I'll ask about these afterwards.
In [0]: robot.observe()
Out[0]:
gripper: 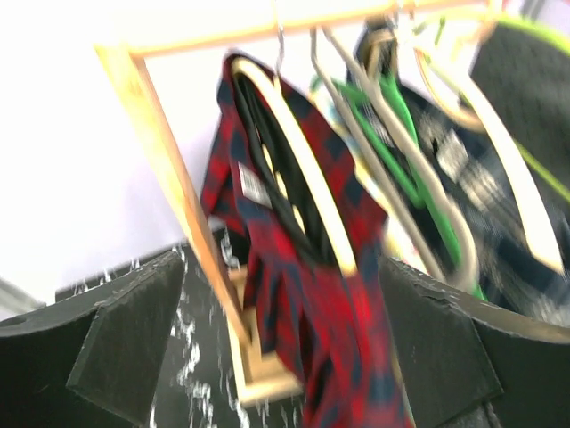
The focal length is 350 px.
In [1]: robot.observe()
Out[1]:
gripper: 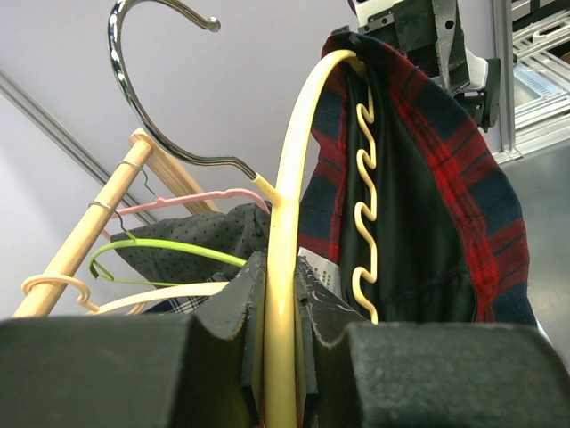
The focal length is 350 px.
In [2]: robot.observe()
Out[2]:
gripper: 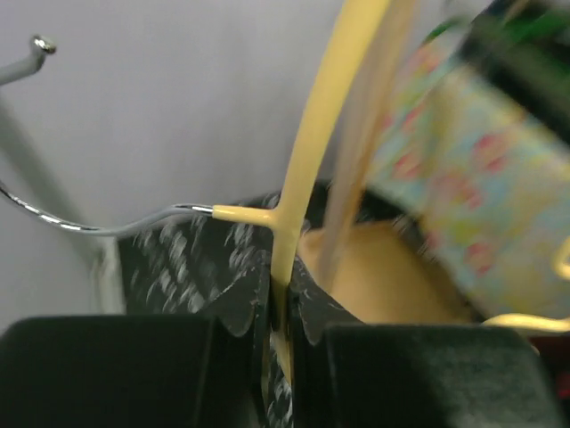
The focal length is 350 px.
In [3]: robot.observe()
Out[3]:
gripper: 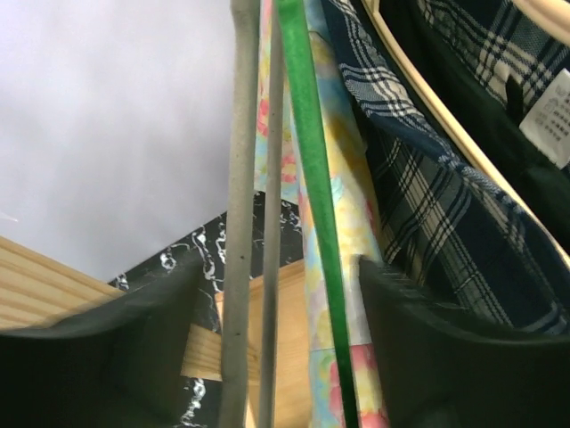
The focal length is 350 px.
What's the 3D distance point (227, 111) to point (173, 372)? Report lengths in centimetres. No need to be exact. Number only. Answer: 45
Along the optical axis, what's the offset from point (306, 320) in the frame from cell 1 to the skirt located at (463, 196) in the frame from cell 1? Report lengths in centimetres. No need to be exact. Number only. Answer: 13
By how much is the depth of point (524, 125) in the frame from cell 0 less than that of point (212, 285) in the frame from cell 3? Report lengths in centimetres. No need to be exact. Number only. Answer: 19
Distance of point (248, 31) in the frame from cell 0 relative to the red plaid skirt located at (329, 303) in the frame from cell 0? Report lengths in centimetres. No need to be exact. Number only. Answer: 20
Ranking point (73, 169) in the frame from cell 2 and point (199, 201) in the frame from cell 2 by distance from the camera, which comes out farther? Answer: point (199, 201) in the frame from cell 2
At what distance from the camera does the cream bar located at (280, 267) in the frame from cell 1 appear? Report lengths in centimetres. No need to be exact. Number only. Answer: 12
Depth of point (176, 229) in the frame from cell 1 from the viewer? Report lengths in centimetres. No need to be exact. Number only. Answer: 59
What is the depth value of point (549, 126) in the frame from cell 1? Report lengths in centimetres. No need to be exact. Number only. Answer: 90
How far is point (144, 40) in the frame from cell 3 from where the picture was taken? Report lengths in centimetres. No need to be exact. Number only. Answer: 37
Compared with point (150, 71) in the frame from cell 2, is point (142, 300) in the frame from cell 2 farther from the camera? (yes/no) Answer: Yes
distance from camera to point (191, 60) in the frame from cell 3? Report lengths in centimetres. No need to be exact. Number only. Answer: 42
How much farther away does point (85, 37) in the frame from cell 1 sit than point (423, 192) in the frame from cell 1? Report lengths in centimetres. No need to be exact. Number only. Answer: 49
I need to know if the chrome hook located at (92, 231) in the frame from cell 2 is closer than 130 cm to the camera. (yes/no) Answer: Yes
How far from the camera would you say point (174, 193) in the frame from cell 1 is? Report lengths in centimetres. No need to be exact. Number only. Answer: 62
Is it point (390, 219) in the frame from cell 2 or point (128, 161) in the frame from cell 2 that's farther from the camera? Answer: point (390, 219) in the frame from cell 2
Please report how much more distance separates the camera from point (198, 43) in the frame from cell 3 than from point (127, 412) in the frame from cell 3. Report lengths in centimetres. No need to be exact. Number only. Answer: 33
